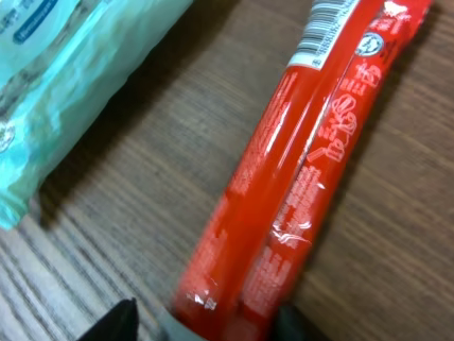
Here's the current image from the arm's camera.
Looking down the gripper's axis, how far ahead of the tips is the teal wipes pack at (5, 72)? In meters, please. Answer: Looks like 0.043 m.
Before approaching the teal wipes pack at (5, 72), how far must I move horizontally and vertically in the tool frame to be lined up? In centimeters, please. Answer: It's 6.5 cm to the left and 6.0 cm up in the gripper's frame.
